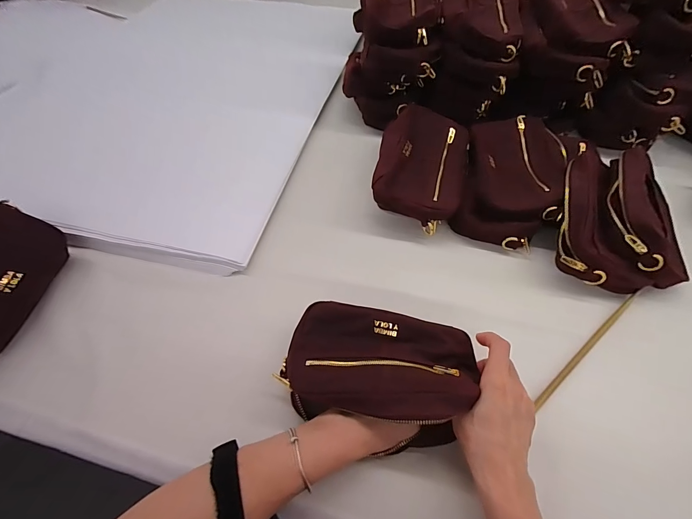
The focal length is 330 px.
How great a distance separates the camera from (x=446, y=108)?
62.3 centimetres

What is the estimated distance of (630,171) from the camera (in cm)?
45.0

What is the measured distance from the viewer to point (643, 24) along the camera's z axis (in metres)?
0.512

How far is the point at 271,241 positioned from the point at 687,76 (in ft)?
2.280

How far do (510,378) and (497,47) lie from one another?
1.672ft

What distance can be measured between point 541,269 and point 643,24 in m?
0.431

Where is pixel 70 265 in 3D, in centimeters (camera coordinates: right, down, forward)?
(-40.0, 0.8, 47.4)

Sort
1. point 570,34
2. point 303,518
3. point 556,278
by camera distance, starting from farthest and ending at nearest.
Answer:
point 570,34 > point 556,278 > point 303,518

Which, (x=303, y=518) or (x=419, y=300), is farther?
(x=419, y=300)

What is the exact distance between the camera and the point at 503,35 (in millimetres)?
517

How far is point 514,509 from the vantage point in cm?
26.1

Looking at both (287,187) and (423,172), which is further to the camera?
(287,187)

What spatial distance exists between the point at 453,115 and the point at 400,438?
22.28 inches

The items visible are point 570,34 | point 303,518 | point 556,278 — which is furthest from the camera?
point 570,34

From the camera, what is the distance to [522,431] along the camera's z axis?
0.292 m

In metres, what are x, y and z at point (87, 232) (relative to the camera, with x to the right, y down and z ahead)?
(-0.395, -0.041, 0.498)

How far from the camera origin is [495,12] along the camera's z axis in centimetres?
55.0

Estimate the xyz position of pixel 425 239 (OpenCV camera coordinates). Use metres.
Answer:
(0.126, -0.031, 0.514)

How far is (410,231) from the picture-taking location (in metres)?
0.523

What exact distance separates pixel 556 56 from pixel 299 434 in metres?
0.668

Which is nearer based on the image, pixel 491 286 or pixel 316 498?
pixel 316 498

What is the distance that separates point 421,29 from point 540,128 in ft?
0.826

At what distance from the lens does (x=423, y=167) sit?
0.496 meters
